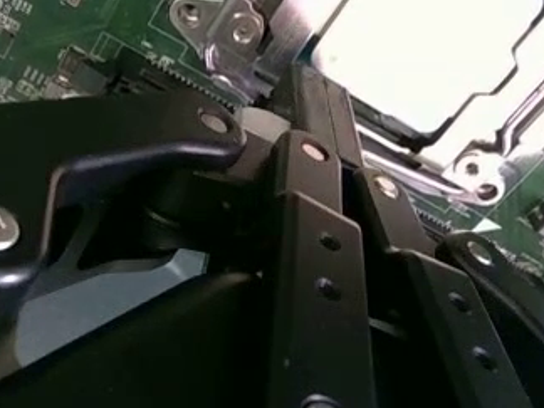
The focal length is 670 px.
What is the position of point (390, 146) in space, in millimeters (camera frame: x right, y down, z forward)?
(30, -15, 170)

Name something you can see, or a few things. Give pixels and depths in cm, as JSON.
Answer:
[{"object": "cpu", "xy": [432, 19], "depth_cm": 14.9}, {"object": "socket", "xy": [245, 19], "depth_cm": 15.0}]

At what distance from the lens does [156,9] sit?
0.509 ft

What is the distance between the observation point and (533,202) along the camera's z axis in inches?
7.39

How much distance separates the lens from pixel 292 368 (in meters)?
0.069

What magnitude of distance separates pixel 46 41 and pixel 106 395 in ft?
0.385

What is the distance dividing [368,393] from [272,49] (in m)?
0.101

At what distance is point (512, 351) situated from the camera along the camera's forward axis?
10.4 cm

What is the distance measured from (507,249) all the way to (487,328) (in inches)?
4.43

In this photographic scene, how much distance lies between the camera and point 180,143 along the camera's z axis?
10.2cm

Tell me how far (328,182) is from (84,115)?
0.041 meters

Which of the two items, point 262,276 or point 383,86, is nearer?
point 262,276

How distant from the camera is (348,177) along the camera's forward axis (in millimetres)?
123

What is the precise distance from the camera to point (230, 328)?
8.1 cm

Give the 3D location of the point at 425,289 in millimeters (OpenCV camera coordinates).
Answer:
(21, 12, 93)

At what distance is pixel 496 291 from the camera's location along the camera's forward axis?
0.110m

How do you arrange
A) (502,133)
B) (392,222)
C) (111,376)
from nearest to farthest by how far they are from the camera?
(111,376) < (392,222) < (502,133)

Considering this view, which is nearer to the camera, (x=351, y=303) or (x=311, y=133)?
(x=351, y=303)
